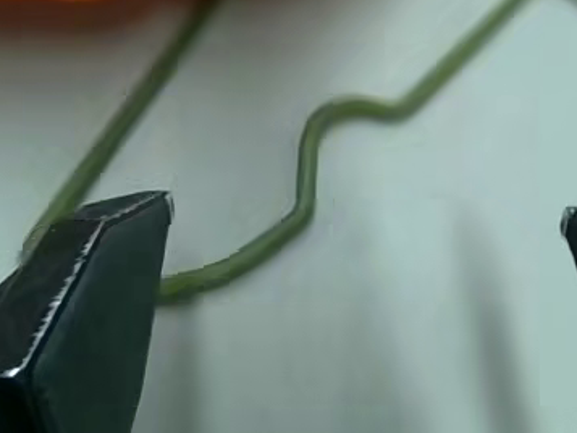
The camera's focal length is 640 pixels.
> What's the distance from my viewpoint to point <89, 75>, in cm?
Looks like 14.0cm.
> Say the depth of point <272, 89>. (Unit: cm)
15.1cm from the camera.
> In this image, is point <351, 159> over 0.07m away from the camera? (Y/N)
Y
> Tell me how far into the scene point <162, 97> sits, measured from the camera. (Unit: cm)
It's about 14.3cm away.
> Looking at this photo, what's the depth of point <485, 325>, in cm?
15.2cm or so.
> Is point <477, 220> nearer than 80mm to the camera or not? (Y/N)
N
